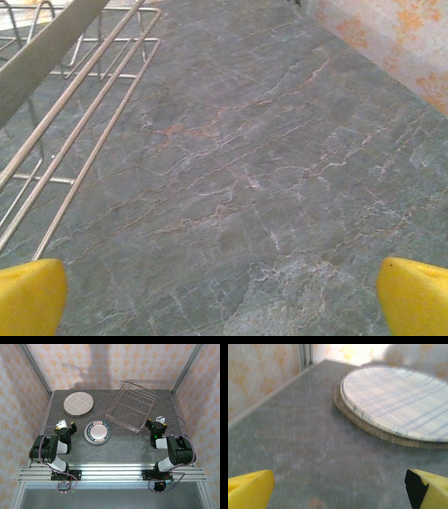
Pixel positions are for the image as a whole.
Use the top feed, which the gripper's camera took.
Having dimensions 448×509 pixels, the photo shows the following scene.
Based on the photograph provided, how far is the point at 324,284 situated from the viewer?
0.162 meters

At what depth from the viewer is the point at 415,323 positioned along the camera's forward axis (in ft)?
0.259

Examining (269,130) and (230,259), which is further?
(269,130)

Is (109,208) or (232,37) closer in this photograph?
(109,208)

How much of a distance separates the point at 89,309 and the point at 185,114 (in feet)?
0.505

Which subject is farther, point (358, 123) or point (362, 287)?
point (358, 123)

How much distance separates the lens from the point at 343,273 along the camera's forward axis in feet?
0.543

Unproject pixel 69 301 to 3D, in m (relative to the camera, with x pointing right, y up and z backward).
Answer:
(-0.079, -0.068, -0.159)

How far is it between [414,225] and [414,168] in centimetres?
4.7

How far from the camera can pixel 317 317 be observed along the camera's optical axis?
152 mm

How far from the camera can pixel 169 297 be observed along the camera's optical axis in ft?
0.522

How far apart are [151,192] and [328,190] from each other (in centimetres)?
11.4

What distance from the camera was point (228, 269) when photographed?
0.551 feet

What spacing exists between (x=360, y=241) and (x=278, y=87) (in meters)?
0.152

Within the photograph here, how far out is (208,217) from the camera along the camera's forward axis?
7.46 inches

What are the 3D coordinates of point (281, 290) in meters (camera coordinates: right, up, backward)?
(0.029, -0.062, -0.160)

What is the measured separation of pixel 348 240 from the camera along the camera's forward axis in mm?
177

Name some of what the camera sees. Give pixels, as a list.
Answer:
- rack [58,88]
